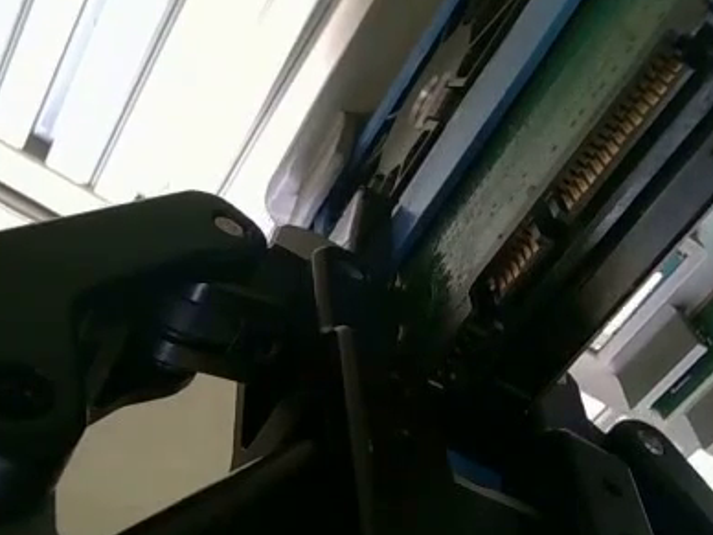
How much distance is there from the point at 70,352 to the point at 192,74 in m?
0.18

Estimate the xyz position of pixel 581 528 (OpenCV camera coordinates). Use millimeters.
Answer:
(27, 31, 85)

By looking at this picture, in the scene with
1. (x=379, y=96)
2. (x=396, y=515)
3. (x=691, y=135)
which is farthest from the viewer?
(x=379, y=96)

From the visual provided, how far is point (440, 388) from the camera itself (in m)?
0.11

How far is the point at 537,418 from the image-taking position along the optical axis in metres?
0.11

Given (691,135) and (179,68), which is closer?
(691,135)

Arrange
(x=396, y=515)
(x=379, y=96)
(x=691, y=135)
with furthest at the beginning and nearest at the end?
(x=379, y=96)
(x=691, y=135)
(x=396, y=515)

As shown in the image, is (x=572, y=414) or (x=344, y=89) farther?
(x=344, y=89)

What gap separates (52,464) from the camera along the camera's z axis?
2.67 inches

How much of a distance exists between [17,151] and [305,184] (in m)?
0.11

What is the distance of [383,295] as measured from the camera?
0.401 feet

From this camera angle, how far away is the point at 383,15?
8.88 inches

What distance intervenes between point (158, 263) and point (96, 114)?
0.18m

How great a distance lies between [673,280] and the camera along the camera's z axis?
25.3 cm

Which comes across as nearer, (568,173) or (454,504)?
(454,504)

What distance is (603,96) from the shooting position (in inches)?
3.93

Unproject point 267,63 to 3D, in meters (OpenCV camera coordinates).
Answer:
(-0.029, -0.066, 0.241)

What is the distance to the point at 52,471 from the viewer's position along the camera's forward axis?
0.07m

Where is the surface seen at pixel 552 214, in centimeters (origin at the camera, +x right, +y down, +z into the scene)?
(2.8, -0.8, 10.4)

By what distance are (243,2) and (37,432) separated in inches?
7.55

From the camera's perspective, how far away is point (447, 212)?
13.1 cm
